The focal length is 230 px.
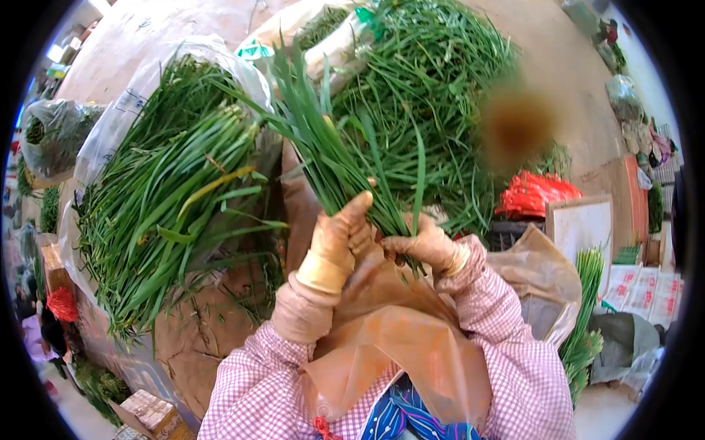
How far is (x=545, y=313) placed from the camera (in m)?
0.266

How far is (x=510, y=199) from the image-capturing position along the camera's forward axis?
52.7cm

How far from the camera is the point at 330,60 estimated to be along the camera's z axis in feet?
1.755

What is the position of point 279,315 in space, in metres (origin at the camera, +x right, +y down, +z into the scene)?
(-0.093, 0.129, 0.283)

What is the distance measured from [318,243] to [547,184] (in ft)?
2.340

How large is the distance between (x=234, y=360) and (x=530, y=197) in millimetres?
753

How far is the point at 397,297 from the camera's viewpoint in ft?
1.247

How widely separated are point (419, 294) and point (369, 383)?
0.231m

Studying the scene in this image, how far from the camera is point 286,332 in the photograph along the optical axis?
27.8cm

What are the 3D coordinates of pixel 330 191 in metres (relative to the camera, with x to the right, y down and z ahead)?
(-0.019, -0.039, 0.276)

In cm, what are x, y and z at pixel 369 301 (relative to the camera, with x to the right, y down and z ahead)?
(4.0, 13.6, 37.0)

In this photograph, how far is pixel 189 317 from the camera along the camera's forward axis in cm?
62.5

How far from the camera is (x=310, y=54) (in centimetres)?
50.6

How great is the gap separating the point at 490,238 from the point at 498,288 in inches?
17.09

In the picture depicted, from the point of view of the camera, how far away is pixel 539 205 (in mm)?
425

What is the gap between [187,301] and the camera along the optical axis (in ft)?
2.076

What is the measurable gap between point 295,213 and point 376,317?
21.2 cm
